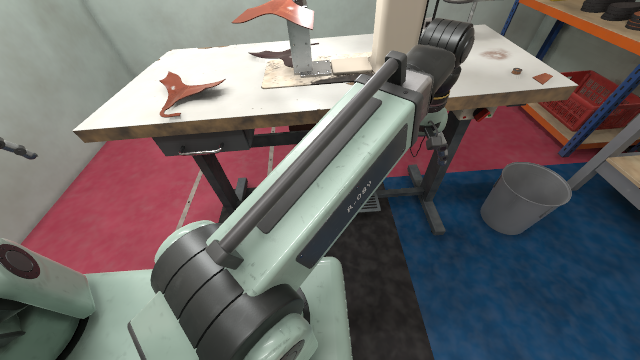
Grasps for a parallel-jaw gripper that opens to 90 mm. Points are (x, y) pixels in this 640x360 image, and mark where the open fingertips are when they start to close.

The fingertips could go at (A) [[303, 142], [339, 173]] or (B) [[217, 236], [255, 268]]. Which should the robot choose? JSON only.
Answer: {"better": "A", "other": "off_balance"}

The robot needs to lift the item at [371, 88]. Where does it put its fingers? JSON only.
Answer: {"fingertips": [[308, 138], [343, 165]]}

